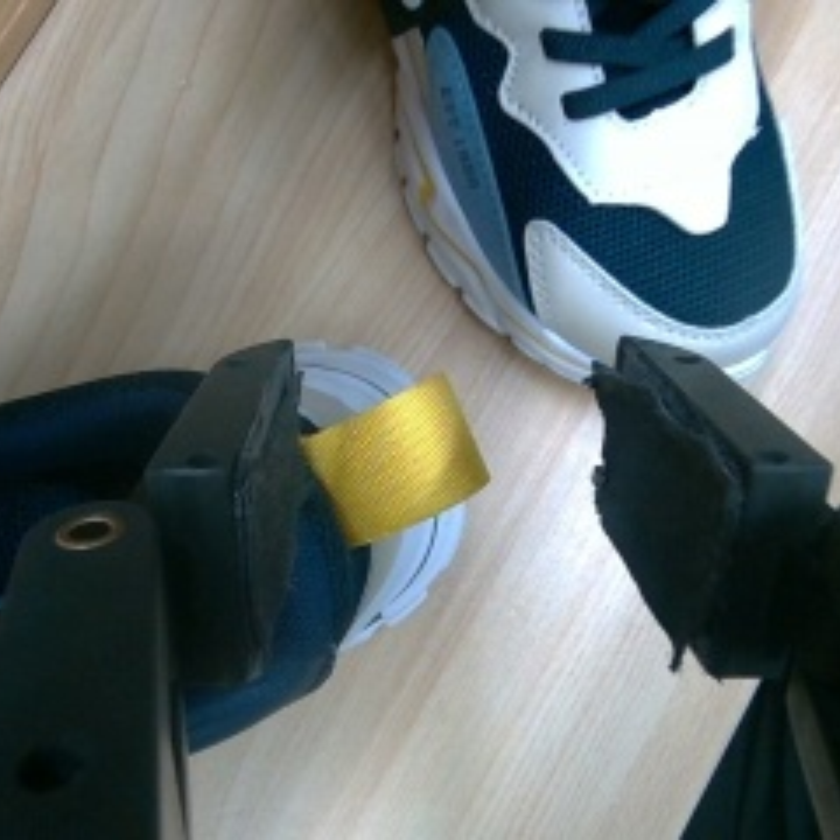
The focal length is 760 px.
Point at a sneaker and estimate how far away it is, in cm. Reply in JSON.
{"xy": [593, 152], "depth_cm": 17.4}
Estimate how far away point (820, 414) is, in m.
0.229
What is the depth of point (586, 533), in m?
0.221
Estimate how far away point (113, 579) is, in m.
0.068
